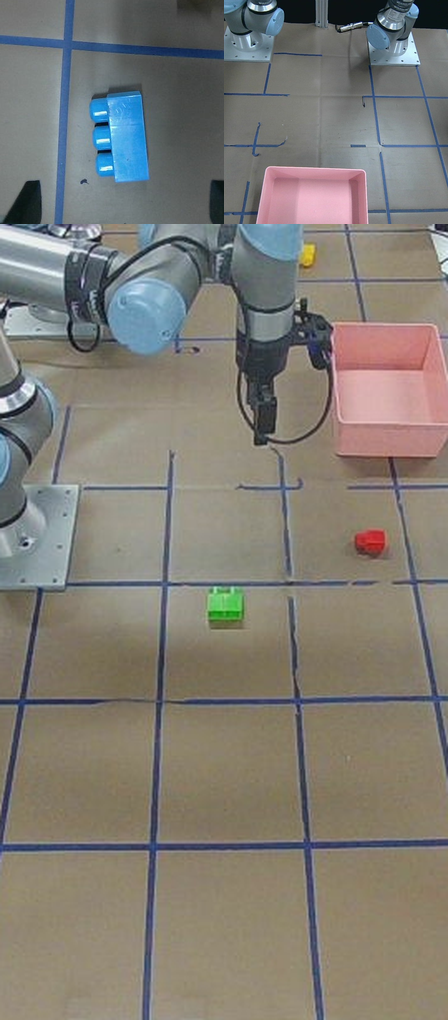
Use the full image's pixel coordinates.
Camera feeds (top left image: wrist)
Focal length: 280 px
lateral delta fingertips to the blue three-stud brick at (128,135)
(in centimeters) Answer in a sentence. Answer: Centering the tool tip on the blue three-stud brick at (128,135) calls for a sideways translation of 1 cm right.
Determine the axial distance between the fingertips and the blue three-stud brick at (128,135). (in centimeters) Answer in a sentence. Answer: The axial distance from the jaws to the blue three-stud brick at (128,135) is 14 cm.
